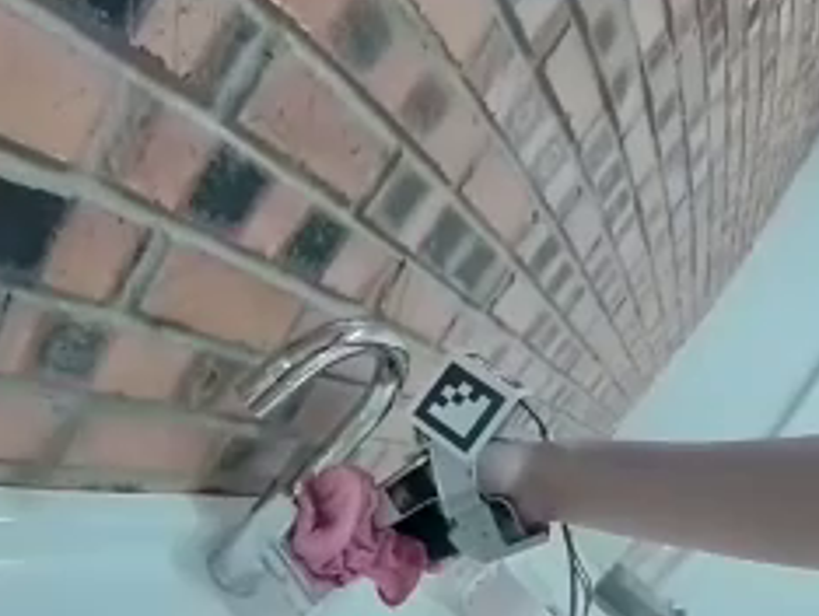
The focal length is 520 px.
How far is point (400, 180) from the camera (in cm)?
36.0
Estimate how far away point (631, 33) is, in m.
0.411
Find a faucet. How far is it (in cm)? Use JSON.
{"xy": [236, 565], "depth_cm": 41.5}
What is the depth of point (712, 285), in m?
1.252
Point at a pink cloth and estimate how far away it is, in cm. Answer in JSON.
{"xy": [344, 540], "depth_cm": 39.2}
